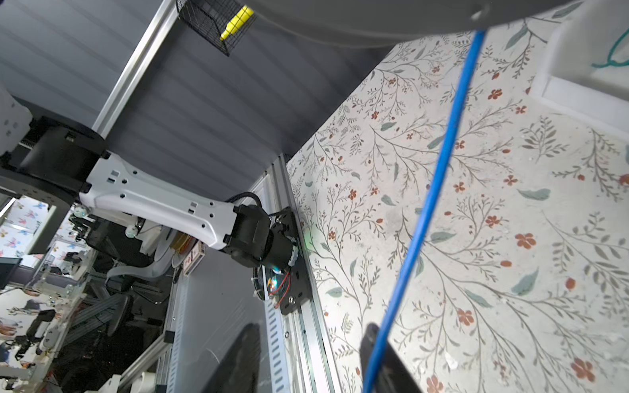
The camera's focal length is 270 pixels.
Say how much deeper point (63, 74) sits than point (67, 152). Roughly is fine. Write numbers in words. twenty centimetres
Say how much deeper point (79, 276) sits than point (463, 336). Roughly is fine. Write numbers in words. two hundred forty-six centimetres
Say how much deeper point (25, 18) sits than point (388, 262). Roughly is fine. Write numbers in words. eight centimetres
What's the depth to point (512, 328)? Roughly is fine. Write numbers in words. twenty-six centimetres
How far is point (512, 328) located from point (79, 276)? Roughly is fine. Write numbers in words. three hundred sixty-five centimetres
